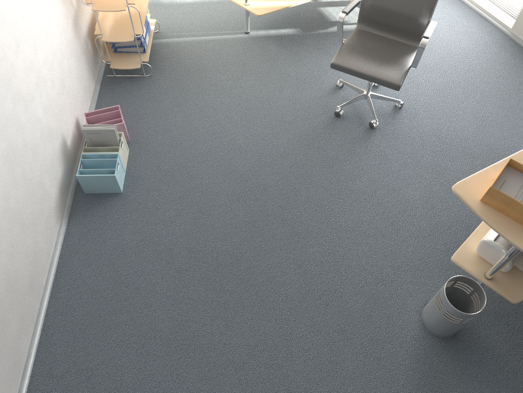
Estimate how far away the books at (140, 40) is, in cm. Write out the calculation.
Edge pixels: (113, 51), (150, 27)
Real size ~ 36.0 cm
Size in pixels = sqrt((150 - 113)**2 + (51 - 27)**2) = 44 px
Focal length ~ 450 px
Distance from the camera = focal length * real size / size in pixels = 450 * 36.0 / 44 = 368.2 cm
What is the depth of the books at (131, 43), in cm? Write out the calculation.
Edge pixels: (115, 51), (150, 25)
Real size ~ 35.5 cm
Size in pixels = sqrt((150 - 115)**2 + (51 - 25)**2) = 44 px
Distance from the camera = focal length * real size / size in pixels = 450 * 35.5 / 44 = 363.1 cm
